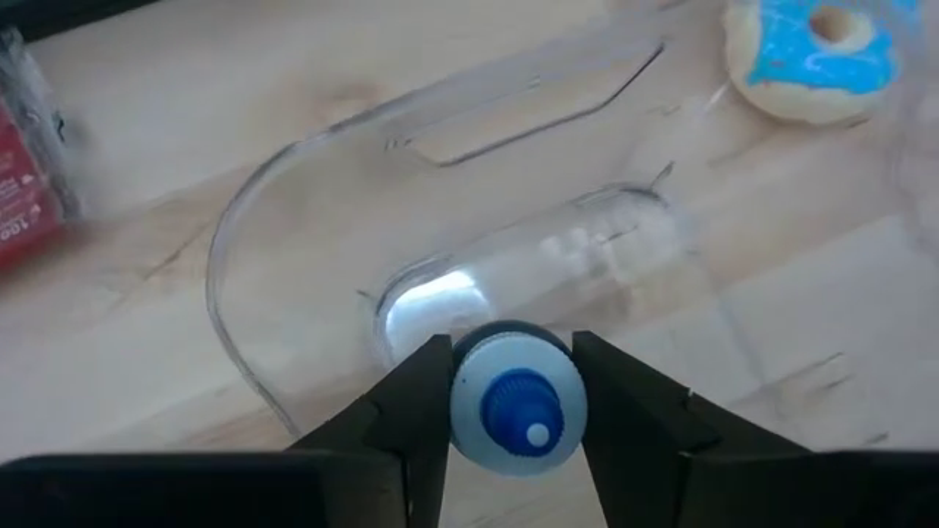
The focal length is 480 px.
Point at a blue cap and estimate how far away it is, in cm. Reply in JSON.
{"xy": [521, 411], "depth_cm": 7.9}
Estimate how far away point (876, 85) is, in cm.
19.8
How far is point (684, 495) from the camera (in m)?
0.06
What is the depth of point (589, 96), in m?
0.22
